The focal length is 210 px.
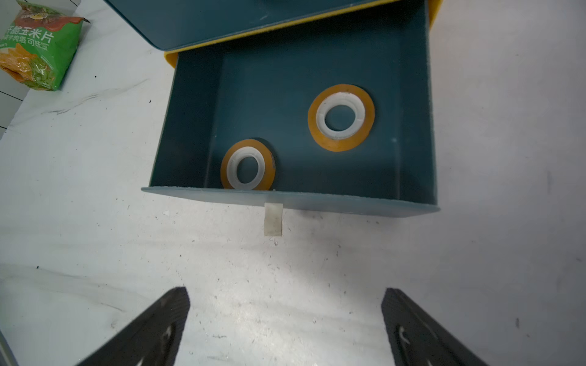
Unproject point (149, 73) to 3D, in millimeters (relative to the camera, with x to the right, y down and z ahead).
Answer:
(-192, -144, 287)

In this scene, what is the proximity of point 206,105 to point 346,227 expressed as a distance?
6.84 inches

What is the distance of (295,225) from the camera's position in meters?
0.175

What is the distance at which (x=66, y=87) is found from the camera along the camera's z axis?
348 mm

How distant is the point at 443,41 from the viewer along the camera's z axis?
173 mm

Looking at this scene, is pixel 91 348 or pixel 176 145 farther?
pixel 91 348

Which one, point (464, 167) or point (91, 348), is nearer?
point (464, 167)

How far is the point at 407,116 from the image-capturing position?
0.149 metres

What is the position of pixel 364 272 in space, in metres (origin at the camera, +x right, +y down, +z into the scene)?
(0.058, 0.062, 0.152)

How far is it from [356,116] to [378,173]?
48mm

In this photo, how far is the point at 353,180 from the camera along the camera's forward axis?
0.167 metres

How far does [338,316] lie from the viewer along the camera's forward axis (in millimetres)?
151

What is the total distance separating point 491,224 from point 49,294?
1.468 feet

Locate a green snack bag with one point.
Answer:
[37,47]

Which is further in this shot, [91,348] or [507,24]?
[91,348]

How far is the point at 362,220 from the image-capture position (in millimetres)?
160

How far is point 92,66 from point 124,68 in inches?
3.18

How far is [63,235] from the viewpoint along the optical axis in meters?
0.263
